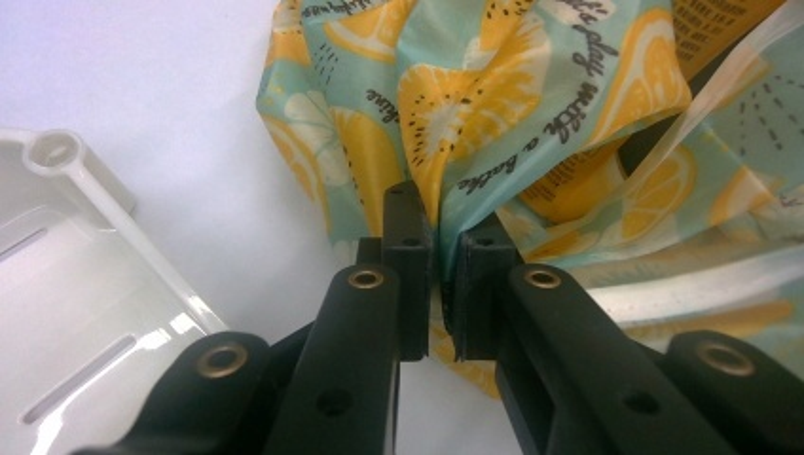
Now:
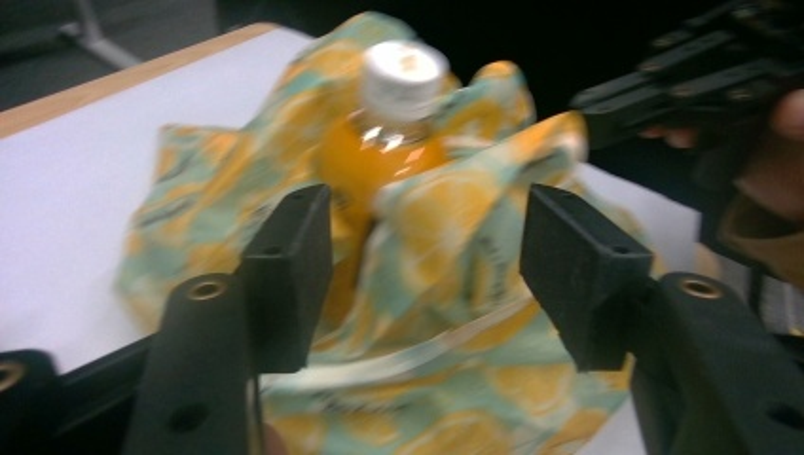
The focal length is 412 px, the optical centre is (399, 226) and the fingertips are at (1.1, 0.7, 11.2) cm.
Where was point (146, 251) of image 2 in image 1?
[306, 57]
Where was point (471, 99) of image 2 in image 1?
out of view
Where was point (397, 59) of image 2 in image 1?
out of view
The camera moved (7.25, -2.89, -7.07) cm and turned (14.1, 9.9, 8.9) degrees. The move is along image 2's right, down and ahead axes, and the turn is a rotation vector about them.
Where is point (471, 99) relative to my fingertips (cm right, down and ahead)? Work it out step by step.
In image 1: out of view, so can't triangulate
Depth ~ 23.9 cm
Right of the camera = (x - centre x) * depth / focal length = (471 - 399) * 23.9 / 412 = 4.2 cm
Down from the camera = (y - centre y) * depth / focal length = (99 - 226) * 23.9 / 412 = -7.4 cm
From the fingertips = (right, down, depth) - fingertips = (4.2, -7.4, 23.9) - (1.1, 0.7, 11.2) = (3.1, -8.1, 12.7) cm
If I closed now, would that point be between the fingertips? no
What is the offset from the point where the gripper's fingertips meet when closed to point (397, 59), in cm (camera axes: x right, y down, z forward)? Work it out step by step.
In image 1: out of view, so can't triangulate
Depth ~ 15.1 cm
Right of the camera = (x - centre x) * depth / focal length = (397 - 399) * 15.1 / 412 = -0.1 cm
Down from the camera = (y - centre y) * depth / focal length = (59 - 226) * 15.1 / 412 = -6.1 cm
From the fingertips = (right, down, depth) - fingertips = (-0.1, -6.1, 15.1) - (1.1, 0.7, 11.2) = (-1.2, -6.8, 3.9) cm
If I closed now, would that point be between the fingertips? no
